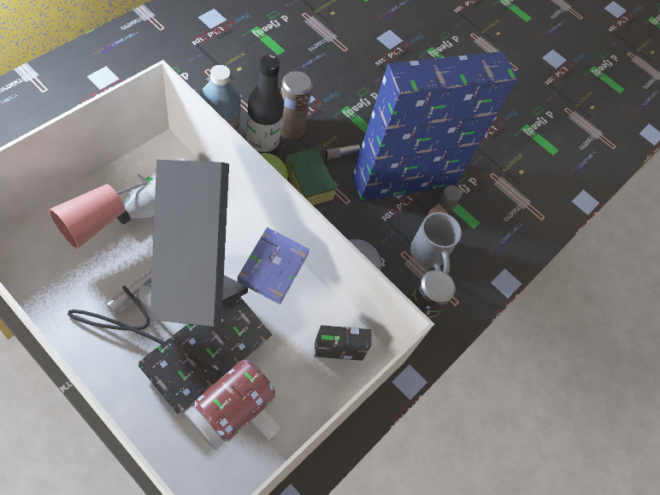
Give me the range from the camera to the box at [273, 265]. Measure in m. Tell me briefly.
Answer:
Its depth is about 0.949 m.
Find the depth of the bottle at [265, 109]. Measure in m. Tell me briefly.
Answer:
It's roughly 1.057 m from the lens.
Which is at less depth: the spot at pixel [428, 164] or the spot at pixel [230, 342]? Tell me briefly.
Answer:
The spot at pixel [230, 342], by the look of it.
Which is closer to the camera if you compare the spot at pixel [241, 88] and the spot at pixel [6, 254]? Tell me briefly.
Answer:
Closer: the spot at pixel [6, 254]
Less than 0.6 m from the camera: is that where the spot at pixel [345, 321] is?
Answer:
No.
